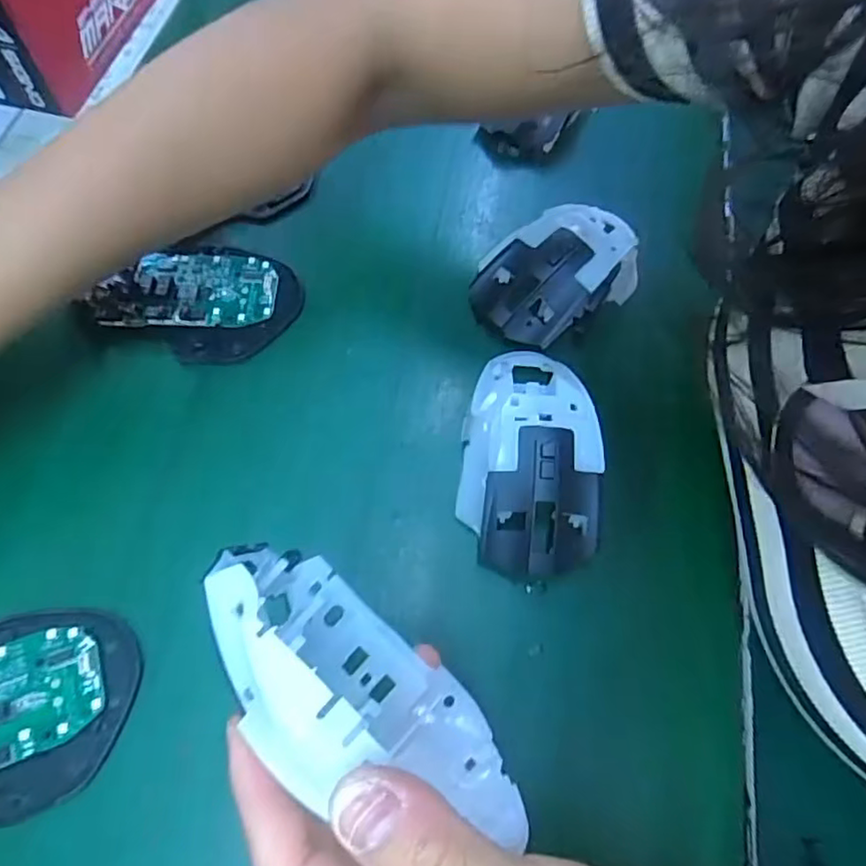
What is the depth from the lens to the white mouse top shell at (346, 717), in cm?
18.3
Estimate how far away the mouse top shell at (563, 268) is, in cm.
35.2
